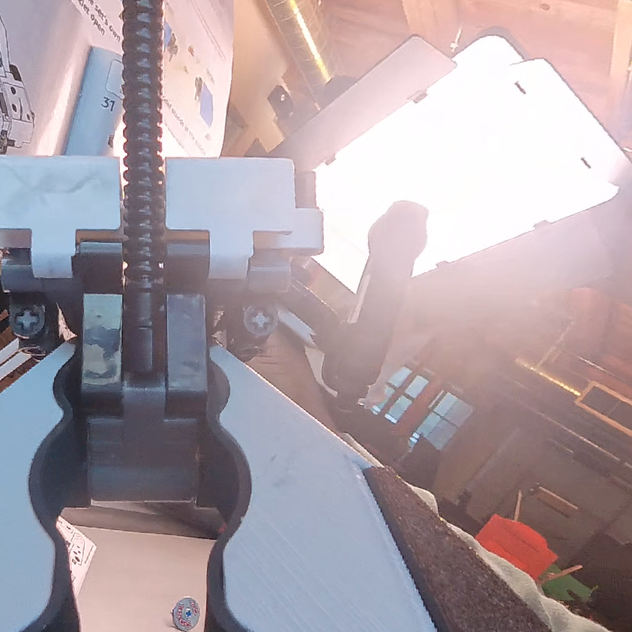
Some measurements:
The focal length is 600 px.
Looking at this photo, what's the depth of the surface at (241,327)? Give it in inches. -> Approx. 5.0 in
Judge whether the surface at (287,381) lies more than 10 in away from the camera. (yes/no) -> Yes
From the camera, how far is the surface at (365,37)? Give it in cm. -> Approx. 506.6 cm
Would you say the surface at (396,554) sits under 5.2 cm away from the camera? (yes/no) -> No
